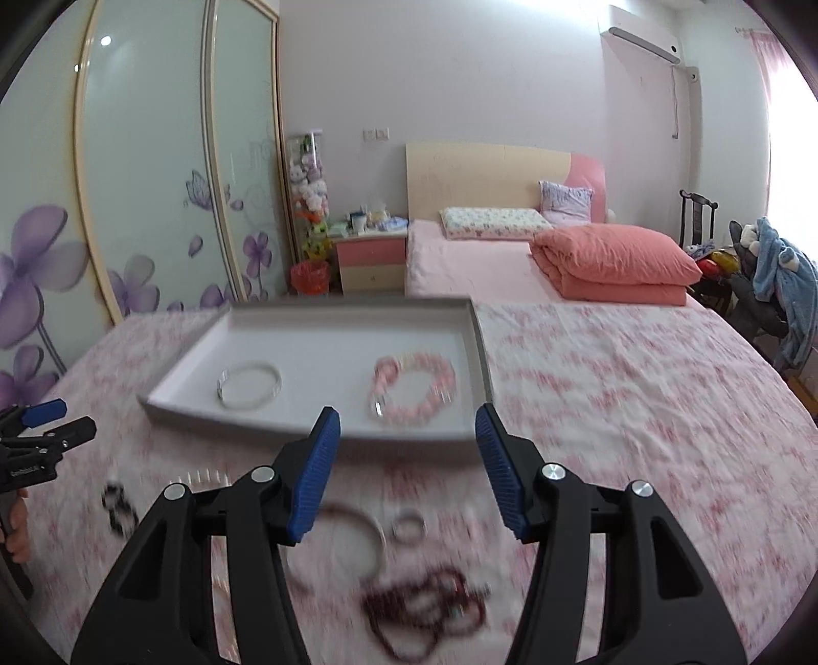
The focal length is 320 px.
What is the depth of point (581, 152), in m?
1.823
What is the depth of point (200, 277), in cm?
119.7
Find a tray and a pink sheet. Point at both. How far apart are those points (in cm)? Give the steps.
Tray: at (325, 345), depth ≈ 34.6 cm
Pink sheet: at (486, 271), depth ≈ 134.2 cm
Gap in the image plane ≈ 52.1 cm
Depth gap = 134.2 - 34.6 = 99.6 cm
Straight-line distance = sqrt(gap in the image plane^2 + depth gap^2) = sqrt(52.1^2 + 99.6^2) = 112.4 cm
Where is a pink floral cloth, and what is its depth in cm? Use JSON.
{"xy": [620, 396], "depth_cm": 25.0}
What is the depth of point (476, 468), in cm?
20.5
